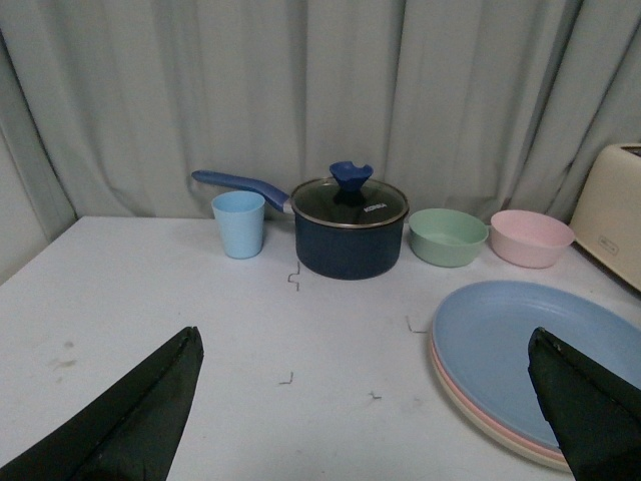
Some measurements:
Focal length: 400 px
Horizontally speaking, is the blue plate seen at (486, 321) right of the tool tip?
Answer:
Yep
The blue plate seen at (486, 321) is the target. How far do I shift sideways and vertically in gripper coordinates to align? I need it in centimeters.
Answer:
19.0cm to the right; 24.6cm down
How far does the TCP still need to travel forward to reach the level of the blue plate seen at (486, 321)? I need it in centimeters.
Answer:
29.0cm
